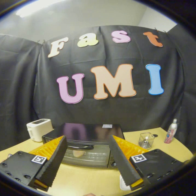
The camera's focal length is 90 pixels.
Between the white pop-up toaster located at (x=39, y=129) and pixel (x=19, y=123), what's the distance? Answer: roughly 41.6 cm
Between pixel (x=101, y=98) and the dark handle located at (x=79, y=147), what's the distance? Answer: roughly 51.2 cm
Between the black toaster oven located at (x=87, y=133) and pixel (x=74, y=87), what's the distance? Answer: roughly 53.8 cm
